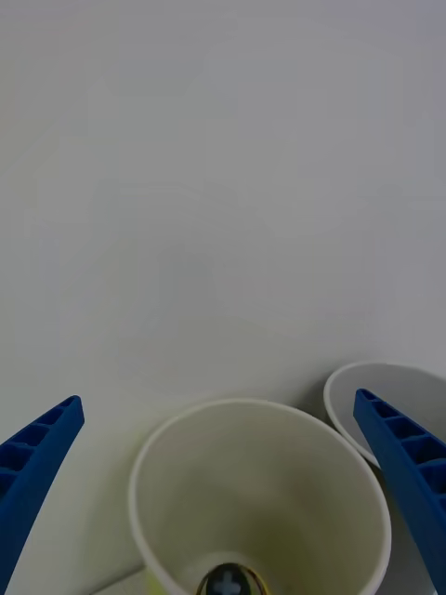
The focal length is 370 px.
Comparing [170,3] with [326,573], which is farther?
[326,573]

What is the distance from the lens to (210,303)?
337mm

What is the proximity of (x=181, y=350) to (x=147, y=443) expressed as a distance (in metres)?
0.090

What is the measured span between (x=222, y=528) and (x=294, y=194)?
37.3 centimetres

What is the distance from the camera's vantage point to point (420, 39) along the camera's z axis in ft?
1.202

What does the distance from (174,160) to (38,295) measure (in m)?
0.142

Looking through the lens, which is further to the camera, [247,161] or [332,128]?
[332,128]

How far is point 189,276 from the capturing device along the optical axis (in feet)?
1.032

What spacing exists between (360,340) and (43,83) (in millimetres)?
429

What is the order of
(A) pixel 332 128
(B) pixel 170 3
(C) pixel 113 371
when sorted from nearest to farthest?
1. (B) pixel 170 3
2. (C) pixel 113 371
3. (A) pixel 332 128

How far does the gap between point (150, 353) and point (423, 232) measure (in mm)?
366

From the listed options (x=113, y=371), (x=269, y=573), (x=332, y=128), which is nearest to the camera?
(x=113, y=371)

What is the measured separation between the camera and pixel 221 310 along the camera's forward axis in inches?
13.62

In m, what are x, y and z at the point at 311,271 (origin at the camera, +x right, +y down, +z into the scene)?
(0.096, -0.030, 0.388)

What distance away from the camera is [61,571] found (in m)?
0.374

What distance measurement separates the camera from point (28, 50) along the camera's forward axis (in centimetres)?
22.1

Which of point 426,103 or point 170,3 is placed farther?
point 426,103

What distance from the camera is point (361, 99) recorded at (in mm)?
356

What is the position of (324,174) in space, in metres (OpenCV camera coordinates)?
(0.101, -0.123, 0.357)

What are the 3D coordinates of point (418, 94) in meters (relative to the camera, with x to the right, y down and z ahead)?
(0.209, -0.218, 0.384)

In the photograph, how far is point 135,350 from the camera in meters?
0.315

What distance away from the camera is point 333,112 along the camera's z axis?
34.6 centimetres

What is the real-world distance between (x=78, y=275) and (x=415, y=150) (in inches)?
15.00
